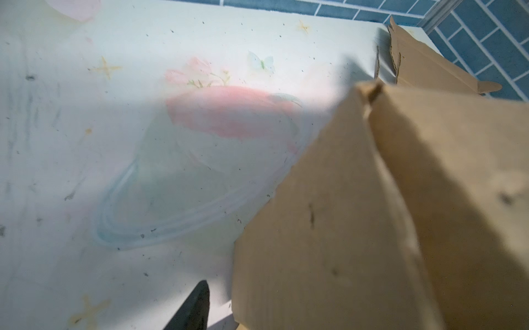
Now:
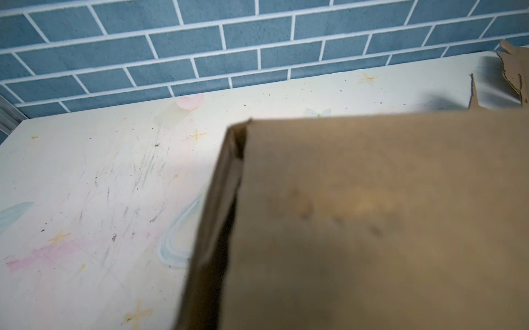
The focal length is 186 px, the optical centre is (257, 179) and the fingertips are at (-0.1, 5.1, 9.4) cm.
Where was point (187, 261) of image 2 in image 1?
[142, 238]
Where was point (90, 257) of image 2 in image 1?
out of view
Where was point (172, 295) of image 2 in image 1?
[133, 278]
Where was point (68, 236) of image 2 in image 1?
out of view
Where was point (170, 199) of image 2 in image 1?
[90, 165]
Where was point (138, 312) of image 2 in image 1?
[89, 308]
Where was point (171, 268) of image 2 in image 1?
[121, 250]
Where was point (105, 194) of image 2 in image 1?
out of view
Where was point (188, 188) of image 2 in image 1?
[115, 148]
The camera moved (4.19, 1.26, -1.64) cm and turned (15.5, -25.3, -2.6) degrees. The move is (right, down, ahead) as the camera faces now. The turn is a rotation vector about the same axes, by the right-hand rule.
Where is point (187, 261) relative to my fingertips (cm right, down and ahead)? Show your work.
Match in image 1: (142, 238)
Lens distortion: small
Without the rotation = (142, 238) rotated by (-15.5, 25.3, 2.6) degrees = (226, 282)
Parallax in x = 226 - 187 = 39 px
Pixels from centre = 226 - 257 = -31 px
Depth = (focal length × move right - pixels from centre × move ahead) / parallax = (186 × 4.19 - (-31) × (-1.64)) / 39 = (779.34 - 50.84) / 39 = 728.5 / 39 = 18.7 cm
Right of the camera ≈ -7.0 cm
Down from the camera ≈ 7.6 cm
From the fingertips = (right, down, depth) - fingertips = (-7.0, 7.6, 18.7) - (-0.1, 5.1, 9.4) = (-6.9, 2.5, 9.3) cm
Between the fingers? no
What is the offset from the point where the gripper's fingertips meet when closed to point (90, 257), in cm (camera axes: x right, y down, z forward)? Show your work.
Match in image 1: out of view, so can't triangulate
Estimated depth ≈ 19.6 cm
Right of the camera ≈ -17.6 cm
Down from the camera ≈ 7.6 cm
From the fingertips = (right, down, depth) - fingertips = (-17.6, 7.6, 19.6) - (-0.1, 5.1, 9.4) = (-17.5, 2.5, 10.2) cm
Between the fingers? no
